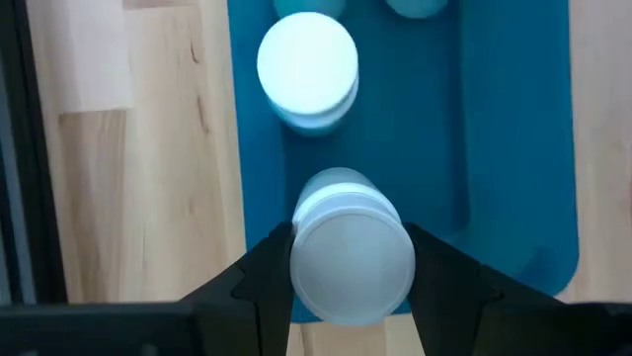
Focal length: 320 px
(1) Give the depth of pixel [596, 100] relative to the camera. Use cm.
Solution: 18.6
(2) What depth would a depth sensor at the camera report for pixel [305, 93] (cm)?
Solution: 11.2
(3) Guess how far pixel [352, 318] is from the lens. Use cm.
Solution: 9.1
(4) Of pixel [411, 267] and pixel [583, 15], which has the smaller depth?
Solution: pixel [411, 267]
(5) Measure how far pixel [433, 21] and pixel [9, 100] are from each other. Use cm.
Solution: 23.7
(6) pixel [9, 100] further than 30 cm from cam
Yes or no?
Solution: no
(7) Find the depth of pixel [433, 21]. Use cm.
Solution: 18.1
